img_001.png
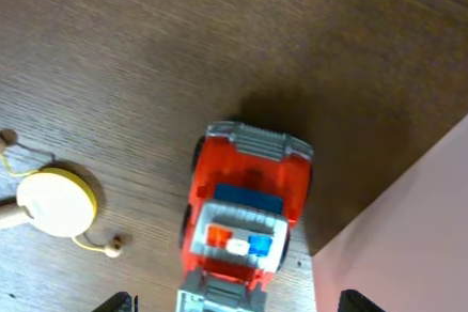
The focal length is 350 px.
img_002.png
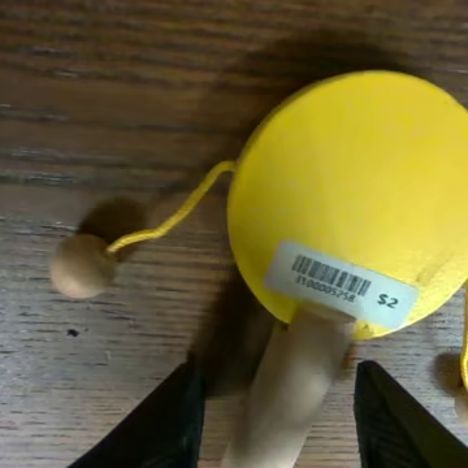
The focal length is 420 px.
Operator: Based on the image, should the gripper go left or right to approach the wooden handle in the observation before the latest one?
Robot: left
